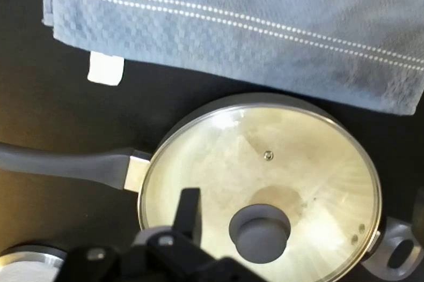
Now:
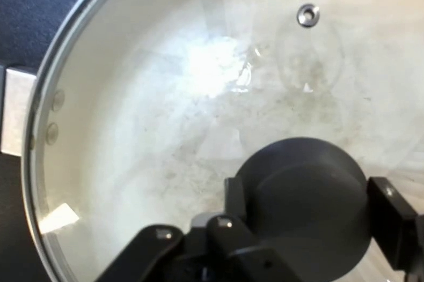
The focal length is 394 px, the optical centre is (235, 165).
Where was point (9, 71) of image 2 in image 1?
[131, 157]
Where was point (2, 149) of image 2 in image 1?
[125, 187]
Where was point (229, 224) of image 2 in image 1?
on the gripper
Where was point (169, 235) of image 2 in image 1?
on the gripper
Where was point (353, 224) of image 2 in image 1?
[281, 248]
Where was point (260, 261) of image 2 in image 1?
on the gripper
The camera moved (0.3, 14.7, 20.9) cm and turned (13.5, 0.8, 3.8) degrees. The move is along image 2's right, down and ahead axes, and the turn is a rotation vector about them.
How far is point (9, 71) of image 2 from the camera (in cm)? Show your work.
Match in image 1: (131, 157)
Lens distortion: small
Corrected for the turn = (131, 157) rotated by (-13.5, -0.8, -3.8) degrees = (125, 259)
Disparity in y = 259 - 71 = 188 px
Pixels from centre = 259 - 165 = 94 px
Depth = (focal length · move down - pixels from centre · move ahead) / disparity = (394 · 14.7 - 94 · 20.9) / 188 = (5791.8 - 1964.6) / 188 = 3827.2 / 188 = 20.4 cm
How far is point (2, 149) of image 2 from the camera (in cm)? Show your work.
Match in image 1: (125, 187)
Lens distortion: small
Corrected for the turn = (125, 187) rotated by (-13.5, -0.8, -3.8) degrees = (119, 291)
Disparity in y = 291 - 149 = 142 px
Pixels from centre = 291 - 165 = 126 px
Depth = (focal length · move down - pixels from centre · move ahead) / disparity = (394 · 14.7 - 126 · 20.9) / 142 = (5791.8 - 2633.4) / 142 = 3158.4 / 142 = 22.2 cm
